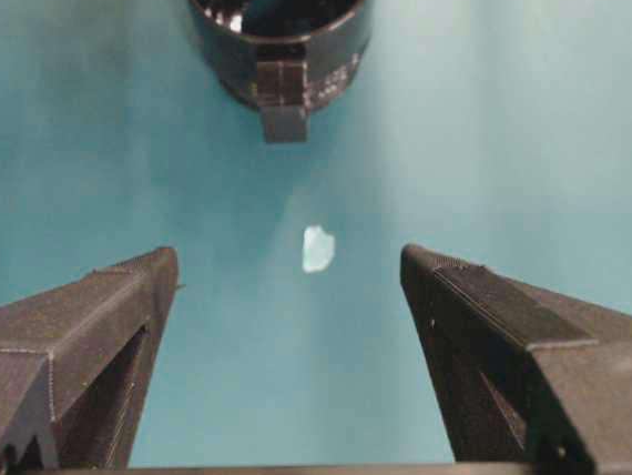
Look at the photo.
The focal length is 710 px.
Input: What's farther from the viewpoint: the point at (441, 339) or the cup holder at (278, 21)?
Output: cup holder at (278, 21)
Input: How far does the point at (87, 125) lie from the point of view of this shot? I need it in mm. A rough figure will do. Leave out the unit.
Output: 296
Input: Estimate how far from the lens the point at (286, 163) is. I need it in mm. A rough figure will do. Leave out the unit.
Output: 290
